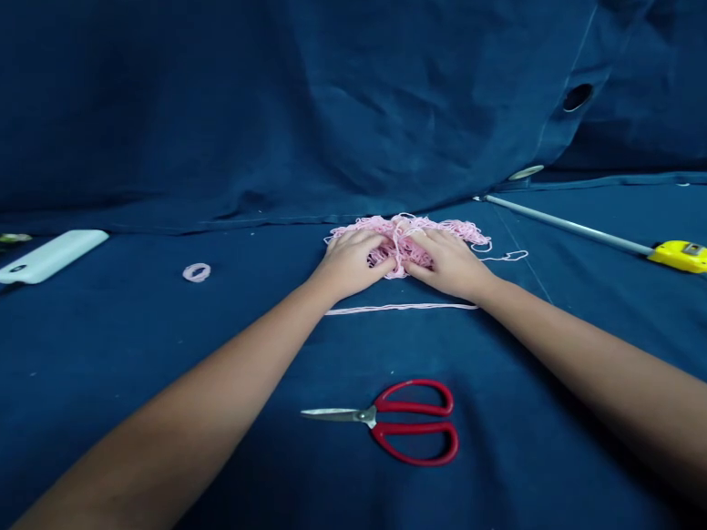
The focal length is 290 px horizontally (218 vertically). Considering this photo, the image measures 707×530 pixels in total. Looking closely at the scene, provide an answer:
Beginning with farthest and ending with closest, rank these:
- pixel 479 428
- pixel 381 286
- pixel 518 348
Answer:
pixel 381 286
pixel 518 348
pixel 479 428

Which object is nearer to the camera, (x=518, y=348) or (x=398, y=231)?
(x=518, y=348)

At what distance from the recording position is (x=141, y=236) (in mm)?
592

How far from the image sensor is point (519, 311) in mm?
303

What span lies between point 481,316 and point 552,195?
18.00 inches

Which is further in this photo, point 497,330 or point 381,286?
point 381,286

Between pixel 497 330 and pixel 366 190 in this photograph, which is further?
pixel 366 190

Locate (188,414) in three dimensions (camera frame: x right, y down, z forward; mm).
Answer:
(-128, 156, 268)

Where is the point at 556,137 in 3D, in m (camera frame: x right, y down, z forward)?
(0.355, -0.295, 0.429)

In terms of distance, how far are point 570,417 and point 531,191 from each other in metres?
0.54

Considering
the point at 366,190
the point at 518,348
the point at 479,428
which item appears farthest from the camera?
the point at 366,190

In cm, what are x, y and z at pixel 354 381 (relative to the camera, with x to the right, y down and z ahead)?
(0.4, 16.3, 33.1)

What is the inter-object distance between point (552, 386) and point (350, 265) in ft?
0.92

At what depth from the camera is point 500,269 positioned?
0.41 metres

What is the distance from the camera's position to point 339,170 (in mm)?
489

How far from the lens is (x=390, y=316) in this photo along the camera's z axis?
383mm

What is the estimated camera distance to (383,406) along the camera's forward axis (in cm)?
30.2

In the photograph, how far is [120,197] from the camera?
59.2cm

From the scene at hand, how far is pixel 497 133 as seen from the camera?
0.41m

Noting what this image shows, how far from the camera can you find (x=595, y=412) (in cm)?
25.3

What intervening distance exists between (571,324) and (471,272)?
121 millimetres

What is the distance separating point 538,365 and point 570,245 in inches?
10.81

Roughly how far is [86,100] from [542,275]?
0.82 m
